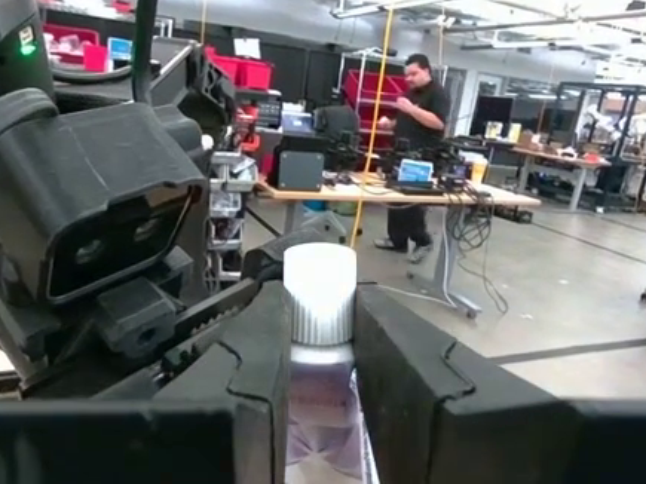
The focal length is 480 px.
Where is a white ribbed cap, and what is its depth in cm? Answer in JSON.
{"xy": [318, 262], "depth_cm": 9.9}
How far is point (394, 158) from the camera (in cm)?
298.4
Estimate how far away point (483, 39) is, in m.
5.587
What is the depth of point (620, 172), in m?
5.800
